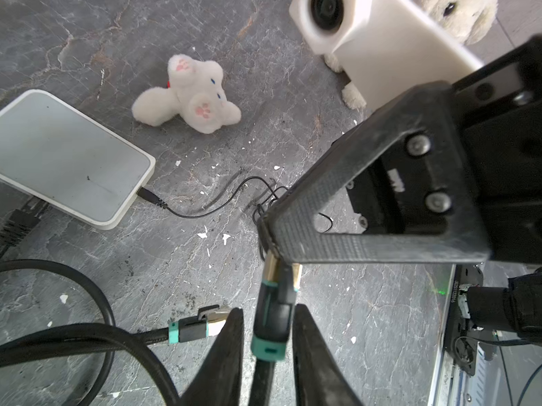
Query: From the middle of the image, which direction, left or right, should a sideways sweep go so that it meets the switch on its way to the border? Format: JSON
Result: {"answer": "left"}
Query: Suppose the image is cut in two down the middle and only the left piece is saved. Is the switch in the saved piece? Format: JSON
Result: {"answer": "yes"}
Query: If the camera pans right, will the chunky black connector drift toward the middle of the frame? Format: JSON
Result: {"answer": "no"}
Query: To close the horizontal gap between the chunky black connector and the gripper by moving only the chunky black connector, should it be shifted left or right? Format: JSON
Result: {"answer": "right"}
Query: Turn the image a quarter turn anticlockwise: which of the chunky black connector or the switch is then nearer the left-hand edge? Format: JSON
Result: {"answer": "the switch"}
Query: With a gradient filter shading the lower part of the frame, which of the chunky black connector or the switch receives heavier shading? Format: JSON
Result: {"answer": "the chunky black connector"}
